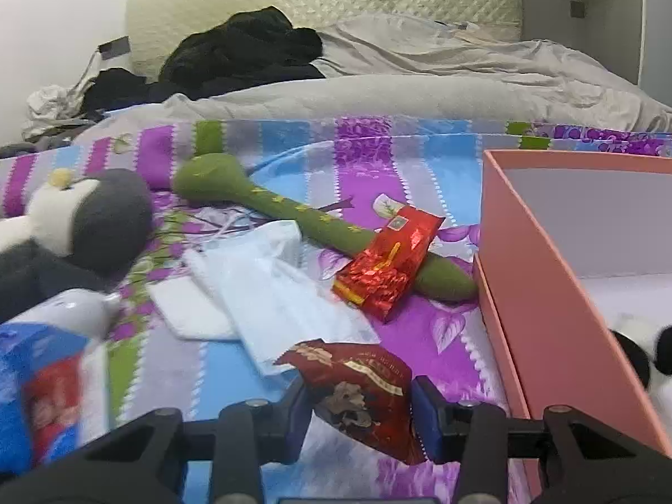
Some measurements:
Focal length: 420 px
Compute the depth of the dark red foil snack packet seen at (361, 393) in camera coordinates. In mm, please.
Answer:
132
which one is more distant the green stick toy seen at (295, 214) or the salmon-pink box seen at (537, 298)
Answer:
green stick toy
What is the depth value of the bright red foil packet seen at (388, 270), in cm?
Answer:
32.7
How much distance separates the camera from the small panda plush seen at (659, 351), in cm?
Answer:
18.9
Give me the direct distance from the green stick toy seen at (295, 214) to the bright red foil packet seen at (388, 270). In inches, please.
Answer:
5.4
